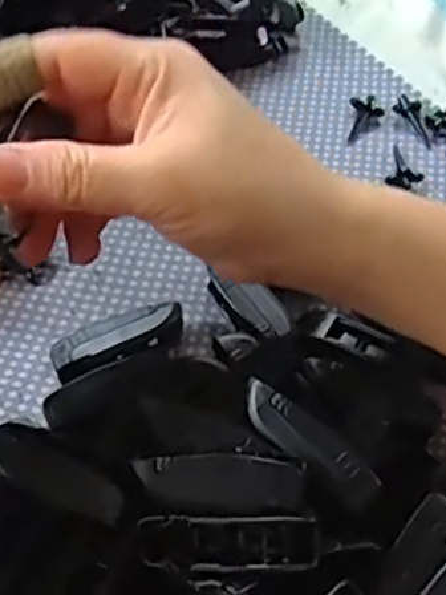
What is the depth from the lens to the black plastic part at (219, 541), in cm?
24.7
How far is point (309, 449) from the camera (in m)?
0.259
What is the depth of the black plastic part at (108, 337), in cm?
32.5
